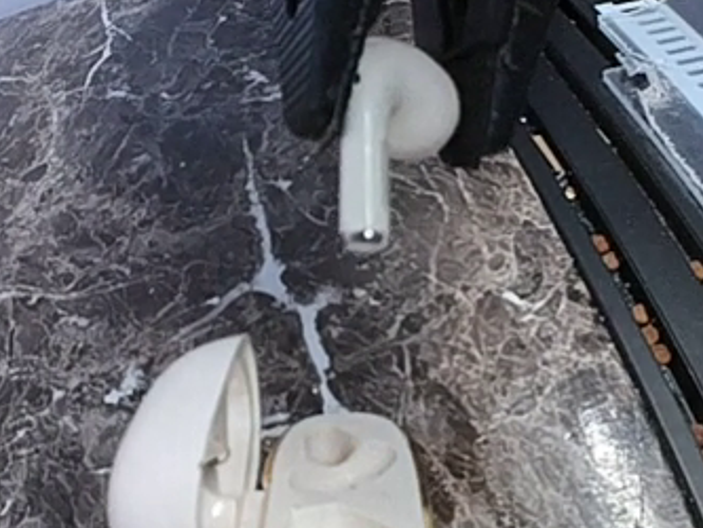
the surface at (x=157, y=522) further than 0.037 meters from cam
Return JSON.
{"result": true}

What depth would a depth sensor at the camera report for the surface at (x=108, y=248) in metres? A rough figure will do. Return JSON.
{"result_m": 0.31}

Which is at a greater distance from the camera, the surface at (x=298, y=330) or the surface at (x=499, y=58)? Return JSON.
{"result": "surface at (x=298, y=330)"}

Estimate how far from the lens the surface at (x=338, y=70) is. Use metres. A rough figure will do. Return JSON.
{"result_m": 0.08}

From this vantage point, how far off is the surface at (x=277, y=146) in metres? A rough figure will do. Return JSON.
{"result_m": 0.34}

